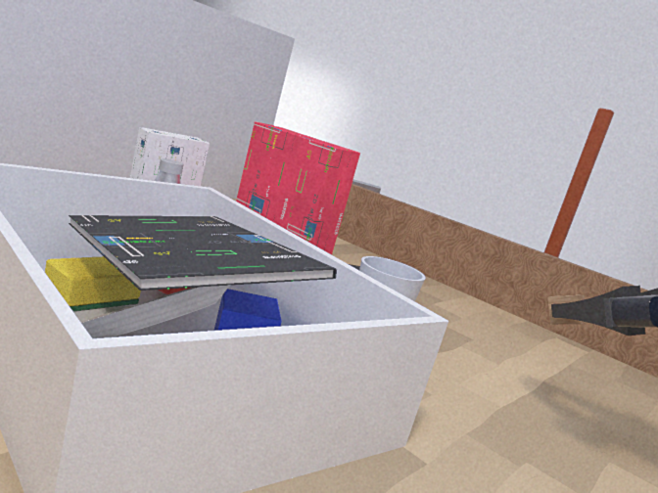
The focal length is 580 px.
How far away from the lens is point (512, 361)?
0.791 meters

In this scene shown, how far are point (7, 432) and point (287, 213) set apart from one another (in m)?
0.506

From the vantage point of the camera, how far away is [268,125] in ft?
2.801

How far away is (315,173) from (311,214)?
2.19 inches

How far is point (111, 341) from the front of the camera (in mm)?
291

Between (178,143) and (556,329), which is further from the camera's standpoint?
(556,329)

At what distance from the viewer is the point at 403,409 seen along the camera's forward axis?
1.592 ft

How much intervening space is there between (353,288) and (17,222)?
37.0 cm

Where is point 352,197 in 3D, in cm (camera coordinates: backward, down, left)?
(-121.2, -10.3, -4.7)

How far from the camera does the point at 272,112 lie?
134.3cm

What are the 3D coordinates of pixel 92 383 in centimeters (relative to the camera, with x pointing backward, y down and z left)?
(-28.7, 7.0, 12.0)

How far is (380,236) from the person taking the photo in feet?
3.851

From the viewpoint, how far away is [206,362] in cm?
33.0

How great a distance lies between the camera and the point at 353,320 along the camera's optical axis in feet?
1.789

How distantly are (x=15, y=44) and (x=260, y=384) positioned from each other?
2.532 ft

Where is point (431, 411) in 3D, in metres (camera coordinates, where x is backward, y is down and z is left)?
(-0.585, 0.164, -0.101)

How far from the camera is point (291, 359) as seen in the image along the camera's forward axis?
1.232 feet

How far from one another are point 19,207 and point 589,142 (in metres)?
1.545

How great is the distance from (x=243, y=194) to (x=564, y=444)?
54.2 centimetres
